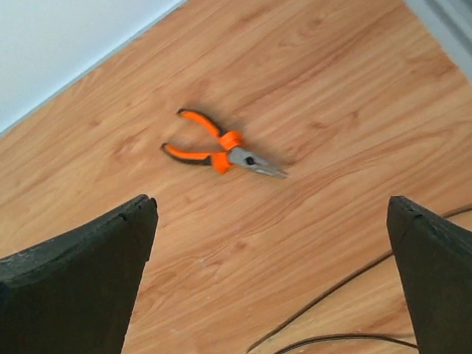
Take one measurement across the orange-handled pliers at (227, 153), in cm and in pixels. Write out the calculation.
Actual size: about 4.6 cm
Opposite edges: (218, 171), (238, 132)
Apparent size = sqrt((238 - 218)^2 + (171 - 132)^2) = 44 px
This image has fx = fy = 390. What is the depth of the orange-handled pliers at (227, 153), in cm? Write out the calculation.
Depth = focal length * actual size / apparent size = 390 * 4.6 / 44 = 40.8 cm
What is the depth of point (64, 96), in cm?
56.5
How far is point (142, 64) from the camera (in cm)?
52.1
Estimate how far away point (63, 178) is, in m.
0.51
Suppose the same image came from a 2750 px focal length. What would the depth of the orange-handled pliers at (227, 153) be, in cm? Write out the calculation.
Depth = focal length * actual size / apparent size = 2750 * 4.6 / 44 = 287.5 cm
